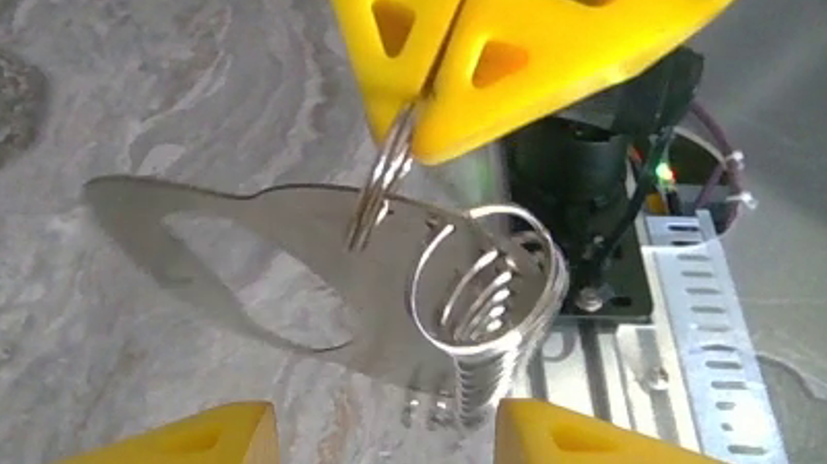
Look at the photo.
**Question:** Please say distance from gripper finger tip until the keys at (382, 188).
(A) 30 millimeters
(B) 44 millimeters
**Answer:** (A) 30 millimeters

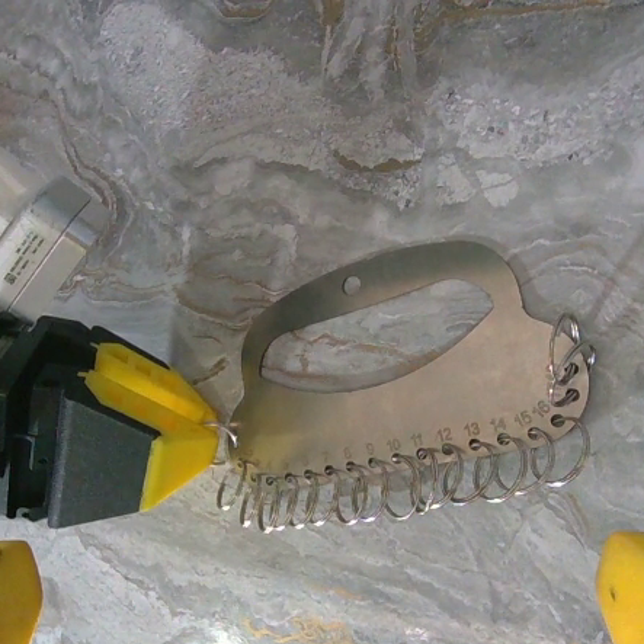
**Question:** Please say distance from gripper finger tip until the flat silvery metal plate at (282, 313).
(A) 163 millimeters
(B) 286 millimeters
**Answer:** (A) 163 millimeters

